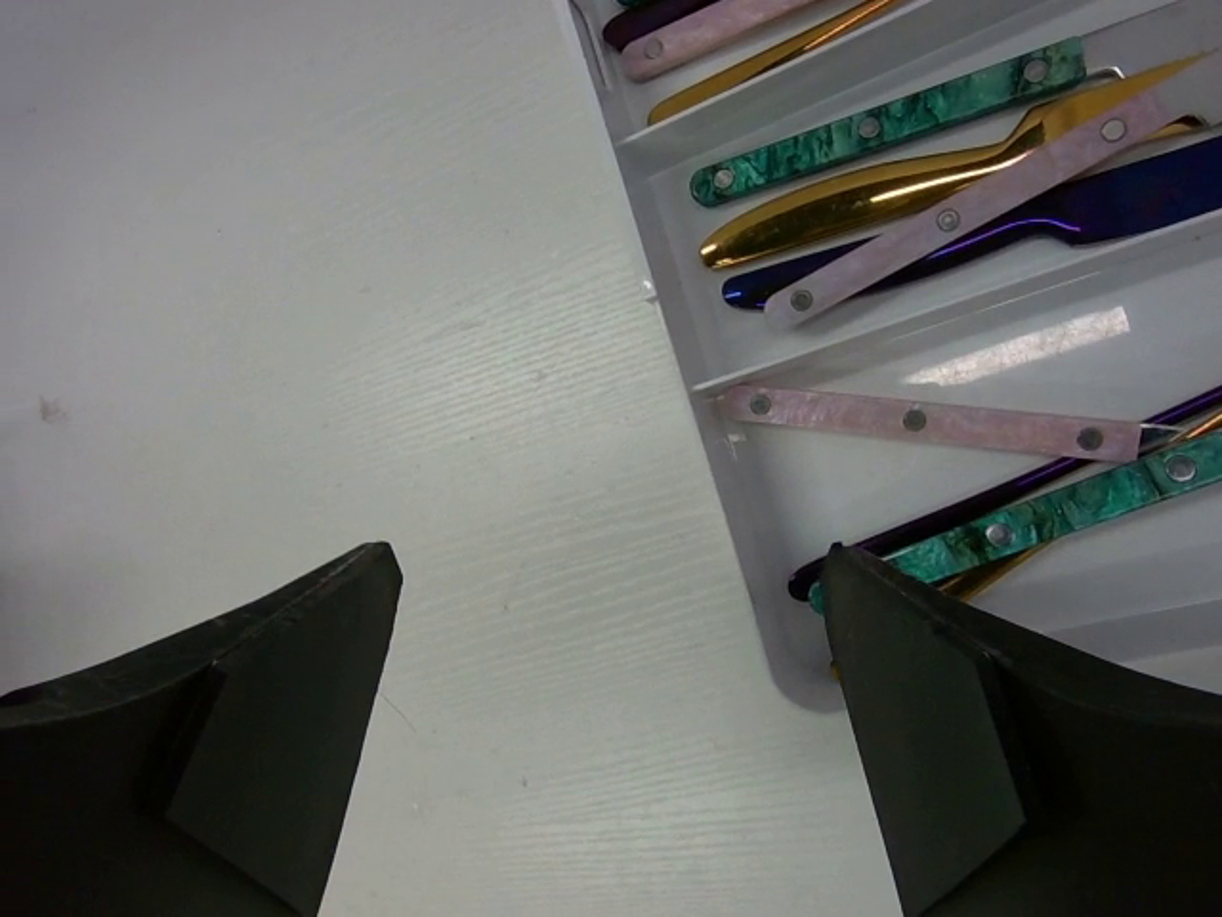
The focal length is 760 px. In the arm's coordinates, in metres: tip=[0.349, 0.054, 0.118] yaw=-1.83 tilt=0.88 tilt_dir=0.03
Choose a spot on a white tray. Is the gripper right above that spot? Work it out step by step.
White tray: at (1104, 329)
Where the gripper would land: (724, 508)
Gap right in the picture ≈ 0.111 m
Gap up in the picture ≈ 0.054 m
Picture right, in the arm's axes = (cos(yaw), sin(yaw)) = (cos(-1.83), sin(-1.83)) = (-0.256, -0.967)
Picture up, in the arm's axes = (-sin(yaw), cos(yaw)) = (0.967, -0.256)
Move = gap right × picture right + gap up × picture up = 0.111 × (-0.256, -0.967) + 0.054 × (0.967, -0.256) = (0.024, -0.121) m
Target = tip + move = (0.349, 0.054) + (0.024, -0.121) = (0.373, -0.067) m
Distance to move = √(0.024² + (-0.121)²) = 0.123 m
Lined up (within 0.02 m)? 0.123 ≥ 0.02, so no
